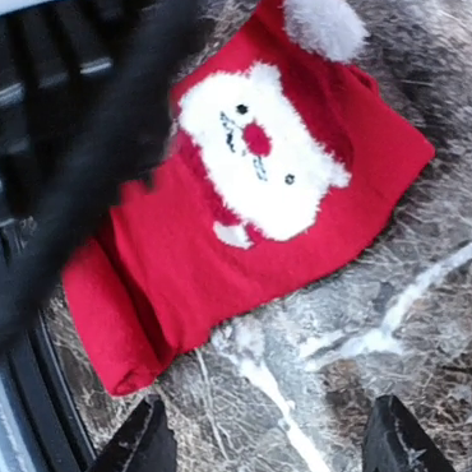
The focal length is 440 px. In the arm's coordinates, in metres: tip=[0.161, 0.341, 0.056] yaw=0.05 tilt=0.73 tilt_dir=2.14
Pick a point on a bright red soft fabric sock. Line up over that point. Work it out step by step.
Bright red soft fabric sock: at (288, 167)
Going straight down, the gripper lands at: (338, 373)
Error right in the image ≈ -0.013 m
Error up in the image ≈ 0.059 m
Image right, in the arm's axes = (cos(yaw), sin(yaw)) = (cos(0.05), sin(0.05)) = (0.999, 0.050)
Image up, in the arm's axes = (-sin(yaw), cos(yaw)) = (-0.050, 0.999)
Move = error right × image right + error up × image up = -0.013 × (0.999, 0.050) + 0.059 × (-0.050, 0.999) = (-0.016, 0.058) m
Goal = tip + move = (0.161, 0.341) + (-0.016, 0.058) = (0.145, 0.399) m
Length of the move = √((-0.016)² + 0.058²) = 0.060 m
Already lined up (within 0.02 m)? 0.060 ≥ 0.02, so no
